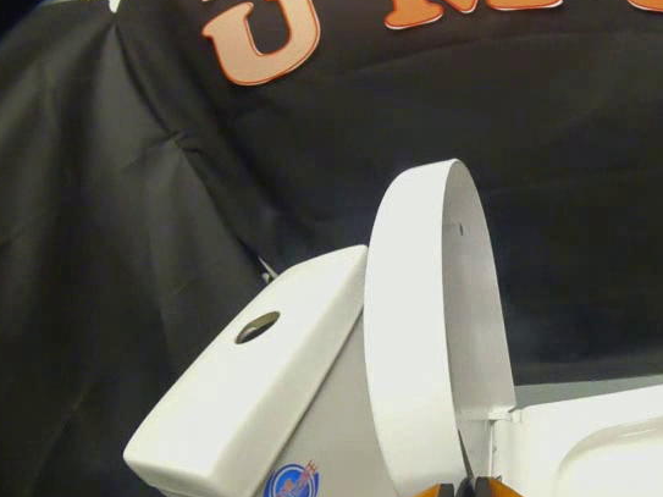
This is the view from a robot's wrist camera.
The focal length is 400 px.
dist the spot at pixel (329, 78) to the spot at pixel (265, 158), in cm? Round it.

roughly 29 cm

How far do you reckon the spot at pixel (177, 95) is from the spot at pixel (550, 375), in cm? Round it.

Somewhere around 149 cm.

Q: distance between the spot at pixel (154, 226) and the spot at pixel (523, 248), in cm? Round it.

It comes to 94 cm.

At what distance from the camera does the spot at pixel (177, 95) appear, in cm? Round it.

Somewhere near 102 cm.

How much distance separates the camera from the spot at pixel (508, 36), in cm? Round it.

68 cm.

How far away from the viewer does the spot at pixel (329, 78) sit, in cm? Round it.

Roughly 88 cm from the viewpoint.

